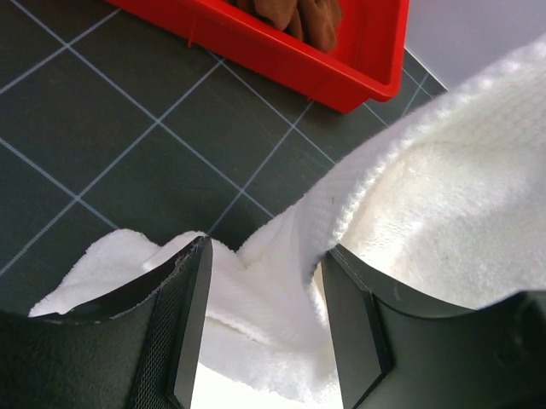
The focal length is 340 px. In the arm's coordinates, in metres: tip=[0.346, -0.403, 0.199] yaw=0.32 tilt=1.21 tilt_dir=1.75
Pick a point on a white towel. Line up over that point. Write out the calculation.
White towel: pixel (437, 202)
Going straight down, the gripper lands at: (200, 280)
Gap right in the image ≈ 0.075 m
Gap up in the image ≈ 0.020 m
Image right, in the arm's axes = (cos(yaw), sin(yaw)) = (cos(0.32), sin(0.32)) = (0.949, 0.315)
Image up, in the arm's axes = (-sin(yaw), cos(yaw)) = (-0.315, 0.949)
Move = gap right × image right + gap up × image up = 0.075 × (0.949, 0.315) + 0.020 × (-0.315, 0.949) = (0.065, 0.043) m
Target = tip + move = (0.346, -0.403) + (0.065, 0.043) = (0.411, -0.360) m
Length of the move = √(0.065² + 0.043²) = 0.078 m
Lined up to begin with (within 0.02 m)? 0.078 ≥ 0.02, so no
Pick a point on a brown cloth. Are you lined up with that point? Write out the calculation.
Brown cloth: pixel (310, 20)
Going straight down, the gripper lands at: (200, 280)
Gap right in the image ≈ 0.082 m
Gap up in the image ≈ 0.254 m
Image right, in the arm's axes = (cos(yaw), sin(yaw)) = (cos(0.32), sin(0.32)) = (0.949, 0.315)
Image up, in the arm's axes = (-sin(yaw), cos(yaw)) = (-0.315, 0.949)
Move = gap right × image right + gap up × image up = 0.082 × (0.949, 0.315) + 0.254 × (-0.315, 0.949) = (-0.002, 0.267) m
Target = tip + move = (0.346, -0.403) + (-0.002, 0.267) = (0.344, -0.136) m
Length of the move = √((-0.002)² + 0.267²) = 0.267 m
Lined up (within 0.02 m)? 0.267 ≥ 0.02, so no
